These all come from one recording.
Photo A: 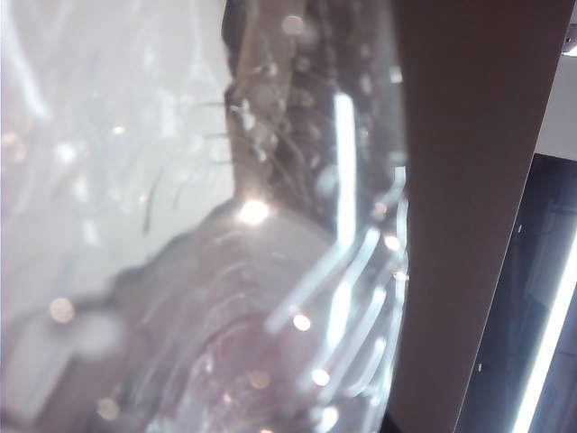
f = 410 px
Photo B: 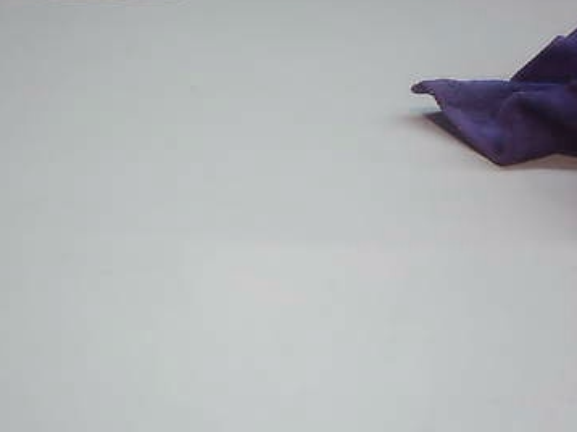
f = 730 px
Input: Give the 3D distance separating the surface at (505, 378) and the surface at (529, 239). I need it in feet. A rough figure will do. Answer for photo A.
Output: 3
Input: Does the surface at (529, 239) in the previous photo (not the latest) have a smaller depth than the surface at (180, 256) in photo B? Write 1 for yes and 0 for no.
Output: 0
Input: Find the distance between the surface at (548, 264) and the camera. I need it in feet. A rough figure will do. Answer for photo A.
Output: 8
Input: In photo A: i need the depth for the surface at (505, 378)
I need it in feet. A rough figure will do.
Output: 8
